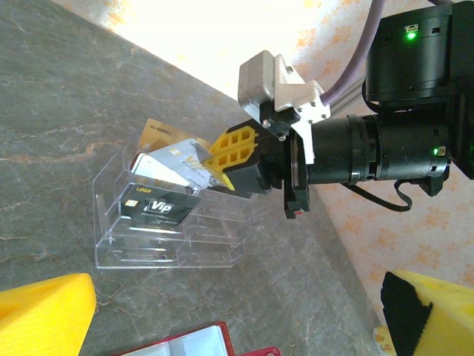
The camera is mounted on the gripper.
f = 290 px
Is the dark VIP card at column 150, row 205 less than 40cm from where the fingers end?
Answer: Yes.
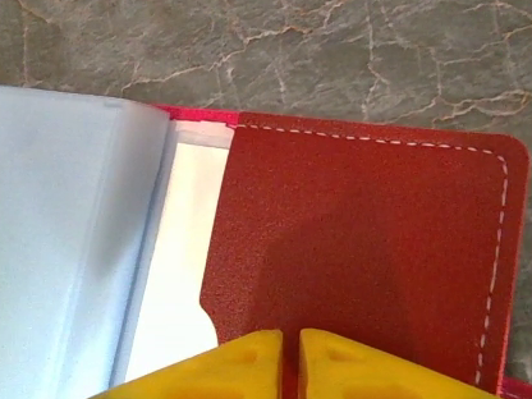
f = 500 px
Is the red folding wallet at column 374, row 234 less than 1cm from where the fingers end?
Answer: No.
